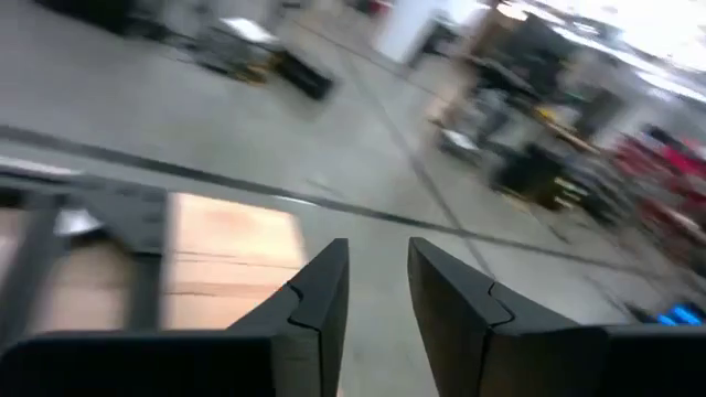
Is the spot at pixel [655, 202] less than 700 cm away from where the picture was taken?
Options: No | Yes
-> Yes
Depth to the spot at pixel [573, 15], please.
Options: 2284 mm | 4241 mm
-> 4241 mm
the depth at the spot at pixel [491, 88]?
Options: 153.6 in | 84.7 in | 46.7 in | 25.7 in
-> 153.6 in
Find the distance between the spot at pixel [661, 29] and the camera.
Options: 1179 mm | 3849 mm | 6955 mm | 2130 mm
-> 3849 mm
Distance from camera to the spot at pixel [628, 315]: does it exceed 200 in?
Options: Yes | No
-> No
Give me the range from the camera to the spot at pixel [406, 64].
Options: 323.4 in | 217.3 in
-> 217.3 in
